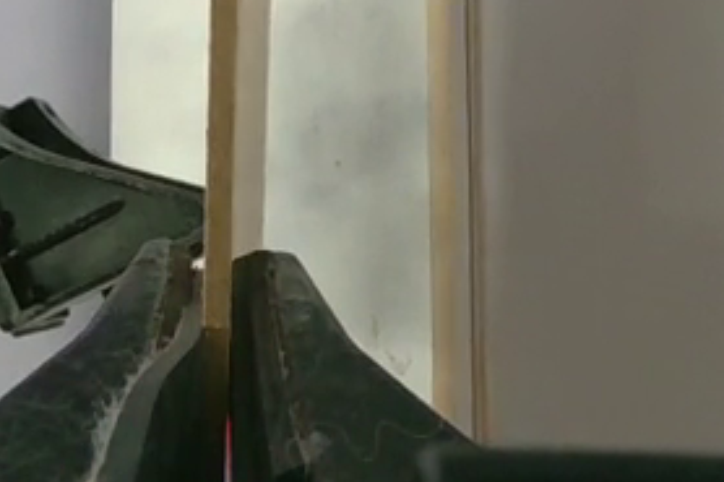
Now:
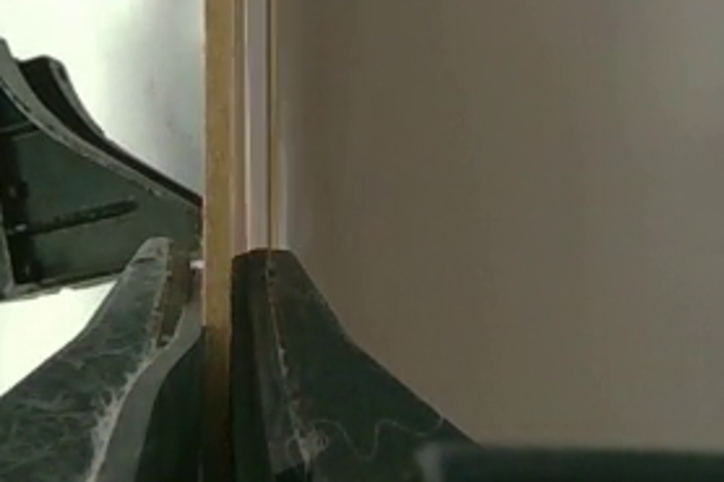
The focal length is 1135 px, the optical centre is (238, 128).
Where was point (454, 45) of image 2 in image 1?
[681, 55]
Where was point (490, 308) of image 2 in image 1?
out of view
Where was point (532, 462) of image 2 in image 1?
on the gripper
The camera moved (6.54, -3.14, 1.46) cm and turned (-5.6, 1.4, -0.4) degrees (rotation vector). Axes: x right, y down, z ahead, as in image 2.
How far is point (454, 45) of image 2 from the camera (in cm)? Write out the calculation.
Same point in image 1: (681, 55)
Lens distortion: small
With the camera's turn undone = (681, 55) rotated by (5.6, -1.4, 0.4) degrees = (655, -53)
Shift in x = 655 − 454 = 201 px
Pixels from centre = 655 − 238 = 417 px
Depth = (focal length × move right − pixels from centre × move ahead) / shift = (1135 × 6.54 − 417 × 1.46) / 201 = (7422.9 − 608.82) / 201 = 6814.08 / 201 = 33.9 cm
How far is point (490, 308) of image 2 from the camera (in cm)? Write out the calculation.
Same point in image 1: out of view, so can't triangulate
Estimated depth ≈ 32.6 cm
